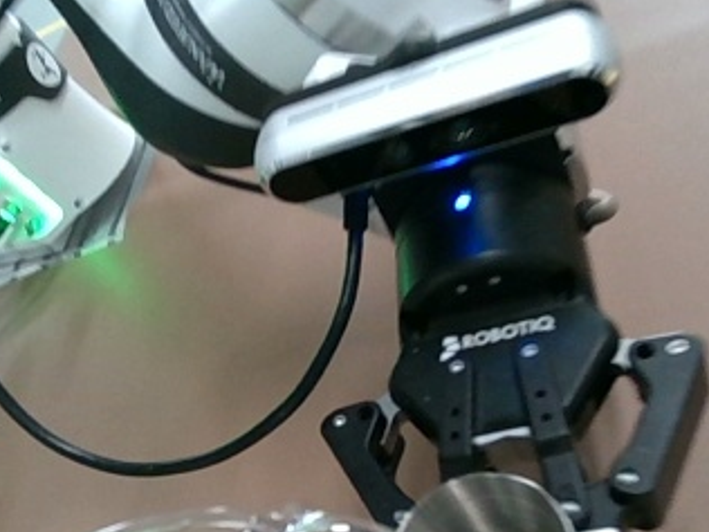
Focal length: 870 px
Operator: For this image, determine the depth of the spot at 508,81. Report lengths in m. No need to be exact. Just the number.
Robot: 0.26
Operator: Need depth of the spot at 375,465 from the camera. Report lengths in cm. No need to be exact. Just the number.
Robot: 29
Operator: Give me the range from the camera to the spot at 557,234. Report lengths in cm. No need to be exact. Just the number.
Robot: 29
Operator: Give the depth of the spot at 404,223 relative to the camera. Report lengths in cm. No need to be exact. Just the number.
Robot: 32
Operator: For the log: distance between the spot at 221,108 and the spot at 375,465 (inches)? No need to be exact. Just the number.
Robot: 7
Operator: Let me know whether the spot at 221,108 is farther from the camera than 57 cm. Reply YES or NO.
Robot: NO
